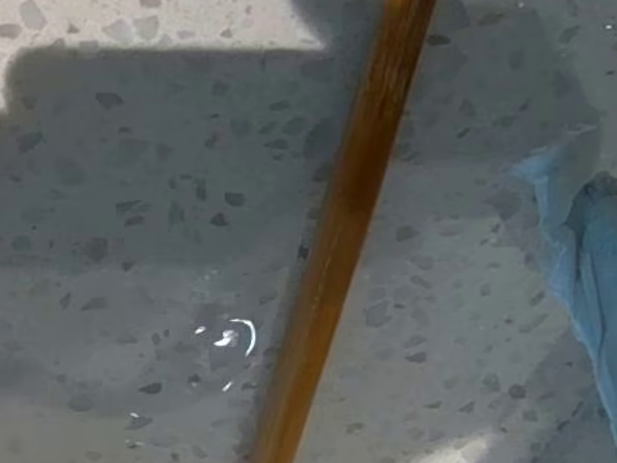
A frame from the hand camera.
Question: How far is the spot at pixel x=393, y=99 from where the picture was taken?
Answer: 5.0 in

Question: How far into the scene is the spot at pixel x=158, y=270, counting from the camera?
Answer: 5.3 in

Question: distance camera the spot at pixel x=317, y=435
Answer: 6.3 in

